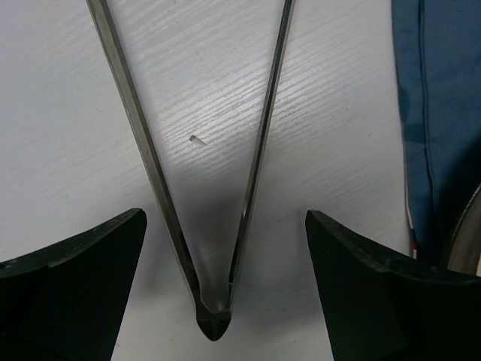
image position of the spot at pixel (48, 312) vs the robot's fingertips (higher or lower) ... lower
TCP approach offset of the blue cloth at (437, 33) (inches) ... 3
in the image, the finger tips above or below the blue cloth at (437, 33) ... below
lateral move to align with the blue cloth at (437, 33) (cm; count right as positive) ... 11
